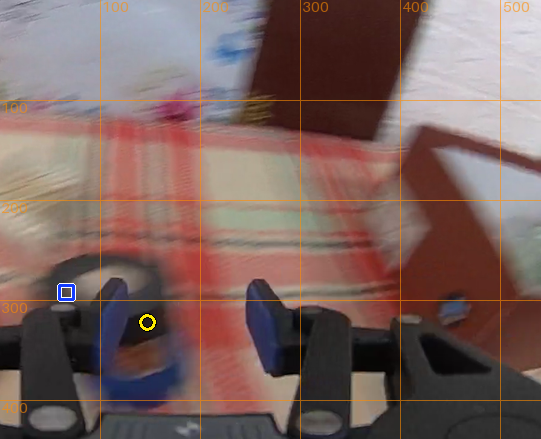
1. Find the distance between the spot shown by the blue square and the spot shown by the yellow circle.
5 cm.
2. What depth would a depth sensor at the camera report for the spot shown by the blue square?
22 cm.
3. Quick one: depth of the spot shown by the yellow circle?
22 cm.
